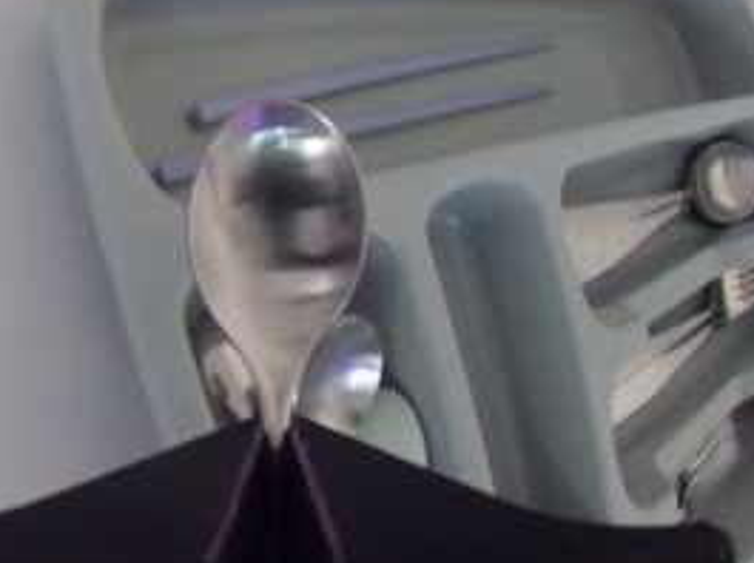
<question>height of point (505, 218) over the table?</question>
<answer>34 mm</answer>
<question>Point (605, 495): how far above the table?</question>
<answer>45 mm</answer>
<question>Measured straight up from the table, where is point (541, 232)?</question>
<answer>44 mm</answer>
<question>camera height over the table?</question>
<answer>172 mm</answer>
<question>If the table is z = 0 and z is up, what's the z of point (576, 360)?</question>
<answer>44 mm</answer>
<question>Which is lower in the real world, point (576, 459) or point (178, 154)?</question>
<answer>point (178, 154)</answer>
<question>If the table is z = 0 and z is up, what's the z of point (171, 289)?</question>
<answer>33 mm</answer>
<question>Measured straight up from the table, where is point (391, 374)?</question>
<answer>27 mm</answer>
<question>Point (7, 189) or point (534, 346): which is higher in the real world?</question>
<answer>point (534, 346)</answer>
